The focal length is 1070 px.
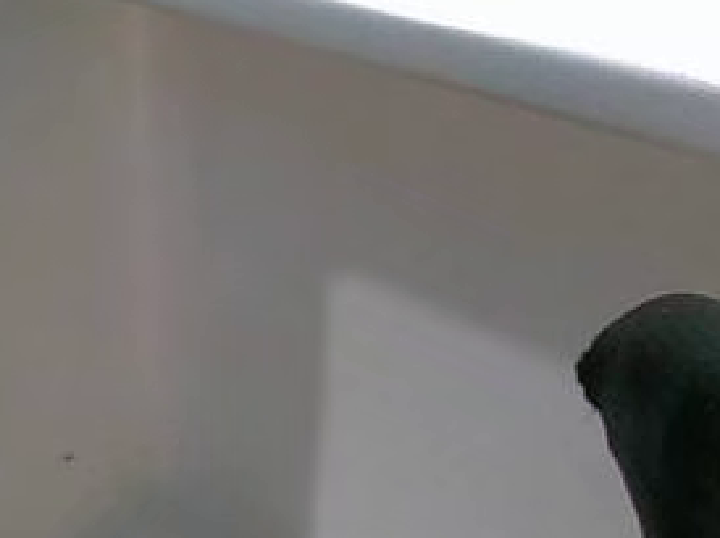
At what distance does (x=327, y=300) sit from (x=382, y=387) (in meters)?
0.024

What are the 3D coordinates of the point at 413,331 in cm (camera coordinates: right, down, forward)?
(1.1, 1.4, 23.8)

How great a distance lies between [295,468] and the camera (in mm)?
288

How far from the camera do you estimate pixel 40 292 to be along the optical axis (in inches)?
10.20

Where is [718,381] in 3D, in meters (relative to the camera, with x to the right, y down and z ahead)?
(0.027, 0.009, 0.088)

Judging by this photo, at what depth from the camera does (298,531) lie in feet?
0.983

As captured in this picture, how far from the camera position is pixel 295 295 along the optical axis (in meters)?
0.257

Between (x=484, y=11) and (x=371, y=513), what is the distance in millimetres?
178

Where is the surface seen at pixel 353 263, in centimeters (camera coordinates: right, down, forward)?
(-0.2, -0.1, 24.1)

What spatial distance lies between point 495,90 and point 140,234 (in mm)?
157

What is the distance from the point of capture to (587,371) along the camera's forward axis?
0.358ft

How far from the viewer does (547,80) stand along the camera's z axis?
4.82 inches

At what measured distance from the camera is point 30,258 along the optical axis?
25.3 cm

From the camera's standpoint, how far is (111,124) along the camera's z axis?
0.250m

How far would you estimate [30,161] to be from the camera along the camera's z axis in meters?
0.241

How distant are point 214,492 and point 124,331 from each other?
0.185ft
